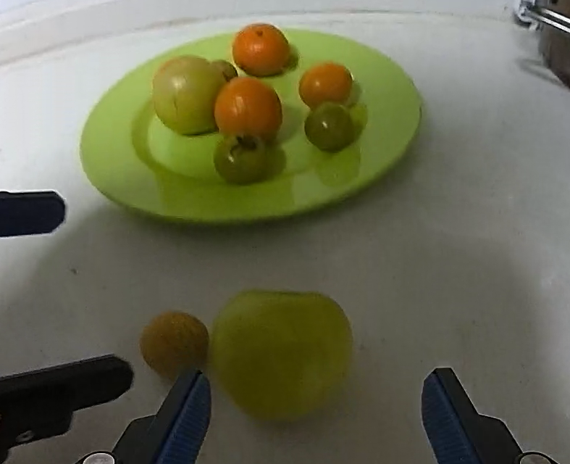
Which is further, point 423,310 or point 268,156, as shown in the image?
point 268,156

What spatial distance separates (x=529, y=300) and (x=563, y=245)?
47 mm

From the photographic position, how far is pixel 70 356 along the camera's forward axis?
0.185m

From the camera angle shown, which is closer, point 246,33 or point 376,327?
point 376,327

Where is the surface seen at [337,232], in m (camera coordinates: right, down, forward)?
(0.027, 0.000, 0.224)

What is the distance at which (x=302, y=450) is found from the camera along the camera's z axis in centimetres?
15.3

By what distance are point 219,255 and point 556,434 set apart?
17.6 centimetres

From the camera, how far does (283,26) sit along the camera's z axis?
408mm

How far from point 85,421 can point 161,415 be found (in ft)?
0.321

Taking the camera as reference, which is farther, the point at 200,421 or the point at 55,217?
the point at 55,217

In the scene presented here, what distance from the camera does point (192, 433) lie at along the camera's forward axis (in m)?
0.099

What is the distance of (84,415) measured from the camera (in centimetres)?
16.6

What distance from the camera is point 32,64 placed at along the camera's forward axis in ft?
1.383

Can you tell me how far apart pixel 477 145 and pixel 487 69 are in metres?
0.118

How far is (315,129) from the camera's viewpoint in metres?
0.247

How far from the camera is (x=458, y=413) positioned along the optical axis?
88 millimetres

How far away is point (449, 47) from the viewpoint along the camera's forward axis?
14.30 inches

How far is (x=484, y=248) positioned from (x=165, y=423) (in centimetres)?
17.9

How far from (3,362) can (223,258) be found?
4.97 inches

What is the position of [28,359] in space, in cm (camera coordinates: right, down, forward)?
(-12.6, 5.9, 18.5)

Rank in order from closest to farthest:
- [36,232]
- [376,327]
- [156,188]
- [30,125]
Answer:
[36,232]
[376,327]
[156,188]
[30,125]

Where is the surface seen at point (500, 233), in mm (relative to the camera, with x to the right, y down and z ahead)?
(113, 0, 216)

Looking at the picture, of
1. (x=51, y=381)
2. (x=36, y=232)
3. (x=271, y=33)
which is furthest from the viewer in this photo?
(x=271, y=33)
